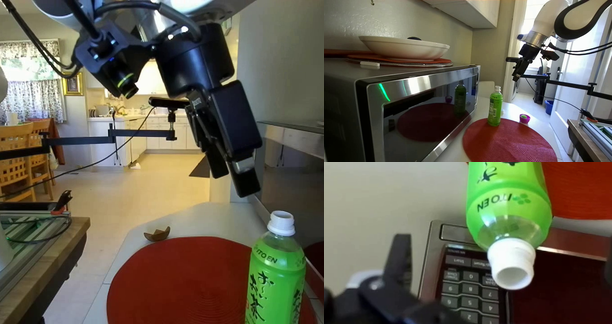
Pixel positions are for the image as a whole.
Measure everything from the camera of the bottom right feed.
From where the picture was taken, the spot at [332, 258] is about 22.1 inches away.
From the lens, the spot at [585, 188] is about 17.2 inches away.
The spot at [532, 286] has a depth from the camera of 15.7 inches.
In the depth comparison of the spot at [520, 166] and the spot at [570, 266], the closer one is the spot at [520, 166].
